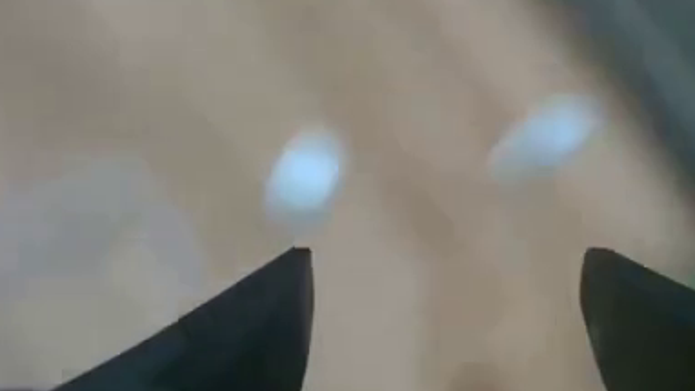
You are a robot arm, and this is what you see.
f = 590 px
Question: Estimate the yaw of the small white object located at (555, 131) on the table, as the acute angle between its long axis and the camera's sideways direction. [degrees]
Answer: 40

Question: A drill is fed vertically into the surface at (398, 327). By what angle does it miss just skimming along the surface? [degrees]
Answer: 90

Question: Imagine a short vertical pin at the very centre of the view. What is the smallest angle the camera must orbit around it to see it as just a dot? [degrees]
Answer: 23

